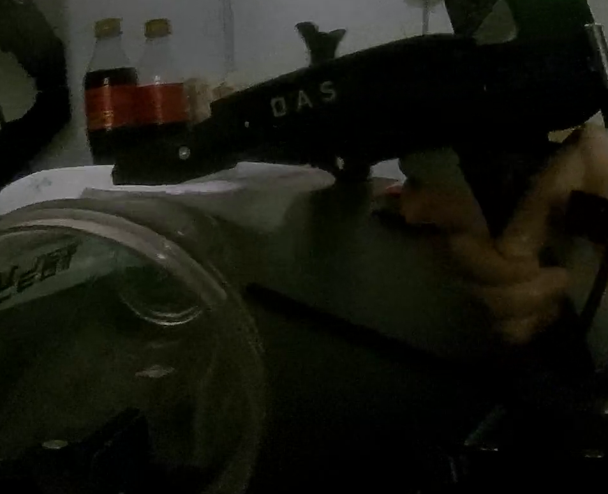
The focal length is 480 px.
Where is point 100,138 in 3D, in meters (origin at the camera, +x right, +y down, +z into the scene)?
(-0.214, -0.121, 0.474)

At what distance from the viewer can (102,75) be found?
1.518ft

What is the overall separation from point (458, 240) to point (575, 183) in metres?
0.05

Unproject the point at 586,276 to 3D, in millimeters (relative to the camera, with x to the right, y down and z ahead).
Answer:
(116, 8, 173)

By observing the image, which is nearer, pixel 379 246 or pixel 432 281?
pixel 432 281

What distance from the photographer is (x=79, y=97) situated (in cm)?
56.9

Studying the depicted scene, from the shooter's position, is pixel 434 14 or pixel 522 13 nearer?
pixel 522 13

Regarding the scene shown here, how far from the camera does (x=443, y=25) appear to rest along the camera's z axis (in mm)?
1131

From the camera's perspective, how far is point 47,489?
7.4cm

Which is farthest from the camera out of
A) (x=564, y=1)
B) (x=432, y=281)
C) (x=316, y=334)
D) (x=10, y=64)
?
(x=10, y=64)

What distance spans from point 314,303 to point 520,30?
19.9 cm

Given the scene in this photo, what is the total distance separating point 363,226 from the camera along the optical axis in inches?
19.17

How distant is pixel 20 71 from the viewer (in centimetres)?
50.8

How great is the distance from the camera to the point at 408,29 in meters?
1.06

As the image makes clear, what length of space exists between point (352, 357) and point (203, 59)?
623 millimetres

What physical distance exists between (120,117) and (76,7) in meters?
0.23

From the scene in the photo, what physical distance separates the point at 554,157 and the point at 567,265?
44mm

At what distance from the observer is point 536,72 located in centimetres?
14.0

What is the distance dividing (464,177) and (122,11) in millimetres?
615

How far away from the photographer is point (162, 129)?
0.52m

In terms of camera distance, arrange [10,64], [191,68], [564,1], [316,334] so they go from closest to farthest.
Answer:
[564,1]
[316,334]
[10,64]
[191,68]

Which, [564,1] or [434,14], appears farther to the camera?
[434,14]

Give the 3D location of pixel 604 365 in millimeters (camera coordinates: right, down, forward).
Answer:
(140, 49, 186)
